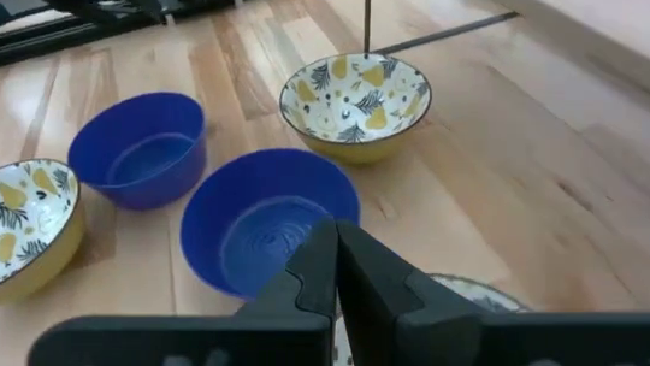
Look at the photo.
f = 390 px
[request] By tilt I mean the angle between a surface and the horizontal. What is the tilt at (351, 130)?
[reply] 10°.
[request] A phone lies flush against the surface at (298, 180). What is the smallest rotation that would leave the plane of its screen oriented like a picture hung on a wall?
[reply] 15°.
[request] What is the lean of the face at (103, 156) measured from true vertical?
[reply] 14°.
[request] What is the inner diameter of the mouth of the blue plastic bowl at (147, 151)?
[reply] 11.0 centimetres.
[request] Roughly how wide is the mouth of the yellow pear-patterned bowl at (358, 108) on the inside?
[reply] 11.2 centimetres.
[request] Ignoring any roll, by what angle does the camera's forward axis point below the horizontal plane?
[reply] 49°.
